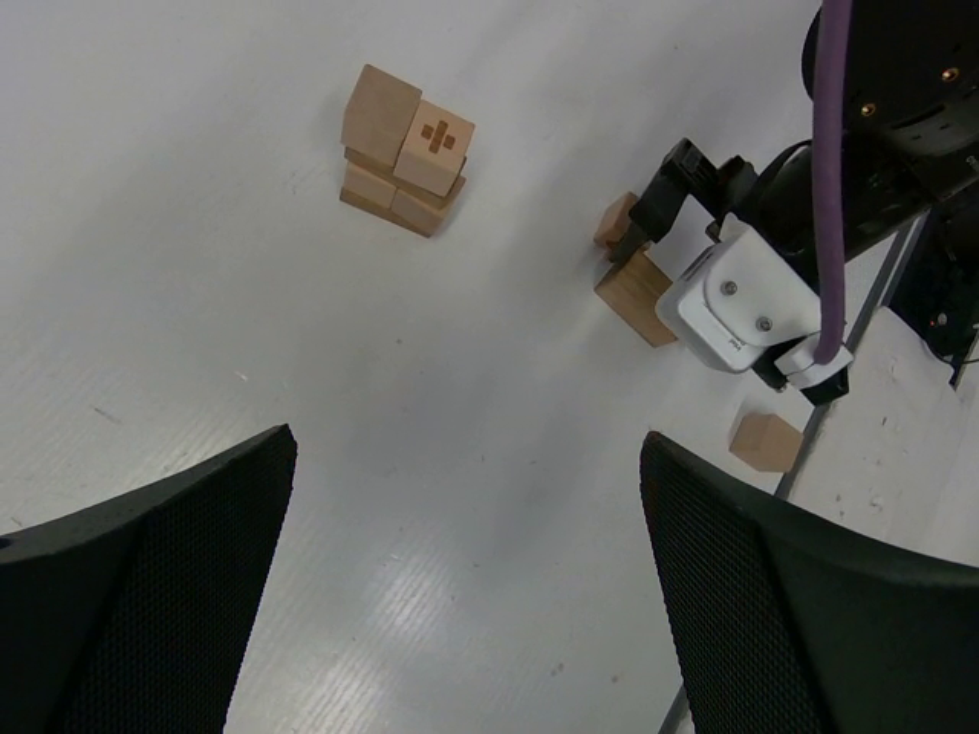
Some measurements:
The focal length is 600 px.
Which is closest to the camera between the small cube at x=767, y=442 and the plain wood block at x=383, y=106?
The plain wood block

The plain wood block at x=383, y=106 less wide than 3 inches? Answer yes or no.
Yes

